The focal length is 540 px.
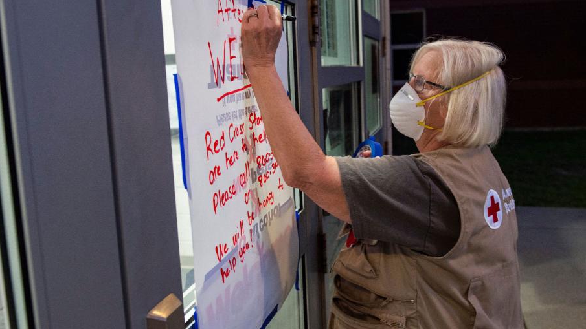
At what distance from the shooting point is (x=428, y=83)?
1421 mm

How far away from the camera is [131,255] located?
796mm

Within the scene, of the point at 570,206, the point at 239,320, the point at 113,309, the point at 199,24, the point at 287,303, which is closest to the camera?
the point at 113,309

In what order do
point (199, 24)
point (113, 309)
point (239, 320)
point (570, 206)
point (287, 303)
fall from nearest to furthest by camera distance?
point (113, 309) < point (199, 24) < point (239, 320) < point (287, 303) < point (570, 206)

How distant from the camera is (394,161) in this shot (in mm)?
1218

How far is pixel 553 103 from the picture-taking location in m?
14.7

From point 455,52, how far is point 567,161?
9659 millimetres

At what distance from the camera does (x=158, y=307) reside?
2.84 ft

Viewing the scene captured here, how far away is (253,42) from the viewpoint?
1129 mm

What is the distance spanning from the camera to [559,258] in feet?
15.0

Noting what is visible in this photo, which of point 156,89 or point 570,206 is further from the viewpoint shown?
point 570,206

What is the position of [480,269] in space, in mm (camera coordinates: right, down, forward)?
(463, 260, 1314)

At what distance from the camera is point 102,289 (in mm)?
743

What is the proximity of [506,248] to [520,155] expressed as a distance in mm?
10253

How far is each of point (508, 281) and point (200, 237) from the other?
33.5 inches

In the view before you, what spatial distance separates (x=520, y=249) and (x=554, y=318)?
54.3 inches

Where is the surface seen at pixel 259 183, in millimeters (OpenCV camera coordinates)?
(-83, 49, 1359)

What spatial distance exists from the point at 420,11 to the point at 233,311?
1512 cm

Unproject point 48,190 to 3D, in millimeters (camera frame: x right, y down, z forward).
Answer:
(-287, 31, 644)

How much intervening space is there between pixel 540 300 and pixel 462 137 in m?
3.02

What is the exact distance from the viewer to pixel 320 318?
202 cm

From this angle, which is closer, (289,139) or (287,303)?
(289,139)

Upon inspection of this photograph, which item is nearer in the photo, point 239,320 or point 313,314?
point 239,320
